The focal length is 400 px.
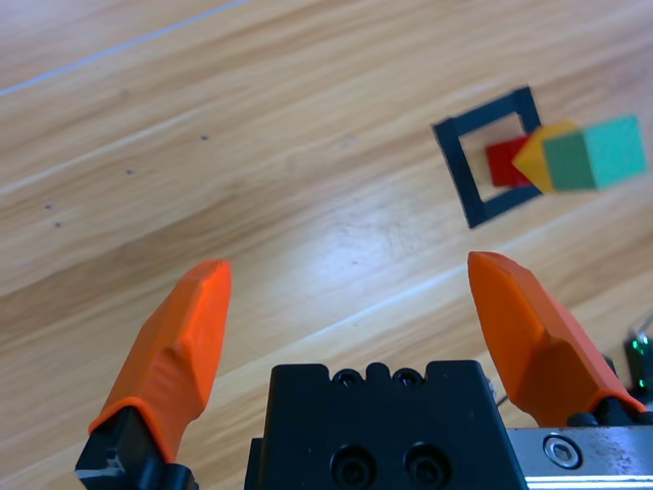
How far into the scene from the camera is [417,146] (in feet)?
1.182

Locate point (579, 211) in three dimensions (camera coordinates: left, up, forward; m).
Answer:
(-0.248, 0.036, 0.390)

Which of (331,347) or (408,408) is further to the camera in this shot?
(331,347)

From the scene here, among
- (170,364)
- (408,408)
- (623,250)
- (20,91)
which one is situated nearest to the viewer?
(408,408)

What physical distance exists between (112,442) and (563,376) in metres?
0.095

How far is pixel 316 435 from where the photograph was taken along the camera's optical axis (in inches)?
2.65

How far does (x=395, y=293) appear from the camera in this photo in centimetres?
37.2

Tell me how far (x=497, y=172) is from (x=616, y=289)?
0.184 metres

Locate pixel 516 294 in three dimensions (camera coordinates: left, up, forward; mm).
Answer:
(-51, -12, 107)

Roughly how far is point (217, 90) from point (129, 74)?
70 millimetres

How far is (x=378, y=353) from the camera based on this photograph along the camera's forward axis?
37.6cm

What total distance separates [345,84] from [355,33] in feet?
0.144

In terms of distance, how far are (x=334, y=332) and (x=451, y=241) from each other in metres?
0.138

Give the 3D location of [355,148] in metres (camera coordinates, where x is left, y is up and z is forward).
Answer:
(-0.026, 0.087, 0.353)

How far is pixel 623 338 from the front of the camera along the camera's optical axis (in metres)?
0.413

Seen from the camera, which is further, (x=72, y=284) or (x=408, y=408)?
(x=72, y=284)

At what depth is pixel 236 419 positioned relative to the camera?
36.3 cm

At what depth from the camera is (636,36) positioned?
0.379 m

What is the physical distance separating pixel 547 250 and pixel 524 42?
196mm

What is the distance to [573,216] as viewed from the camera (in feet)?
1.280

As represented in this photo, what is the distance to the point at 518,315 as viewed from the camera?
0.344 ft

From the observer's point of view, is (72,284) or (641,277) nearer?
(72,284)

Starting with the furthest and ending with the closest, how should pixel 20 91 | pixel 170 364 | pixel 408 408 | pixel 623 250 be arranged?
pixel 623 250
pixel 20 91
pixel 170 364
pixel 408 408
